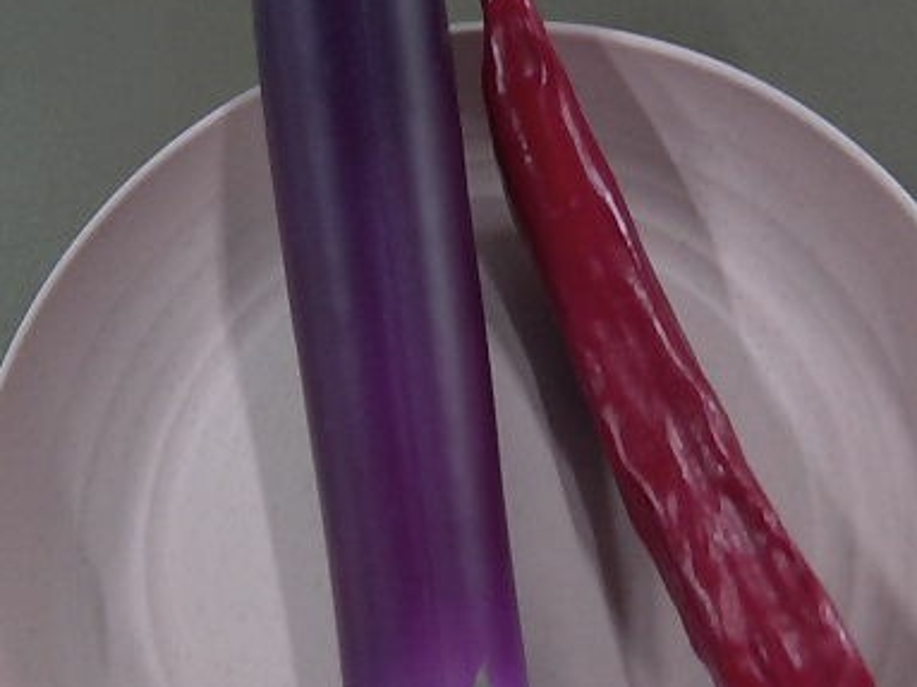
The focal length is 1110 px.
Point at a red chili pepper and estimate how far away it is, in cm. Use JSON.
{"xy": [669, 441], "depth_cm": 22.0}
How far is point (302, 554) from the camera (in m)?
0.261
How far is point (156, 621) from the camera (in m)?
0.262
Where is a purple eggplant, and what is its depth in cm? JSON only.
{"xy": [391, 420], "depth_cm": 21.6}
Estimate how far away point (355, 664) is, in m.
0.220
